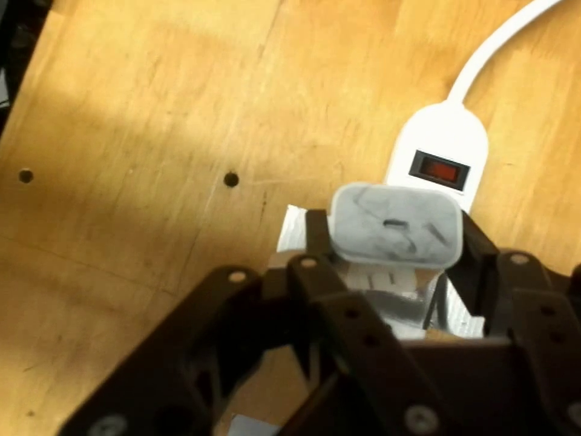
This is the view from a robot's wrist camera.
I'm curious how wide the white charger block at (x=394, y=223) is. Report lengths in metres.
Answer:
0.026 metres
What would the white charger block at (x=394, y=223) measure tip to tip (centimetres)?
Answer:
4.2 centimetres
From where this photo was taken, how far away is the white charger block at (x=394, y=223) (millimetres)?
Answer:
142 millimetres
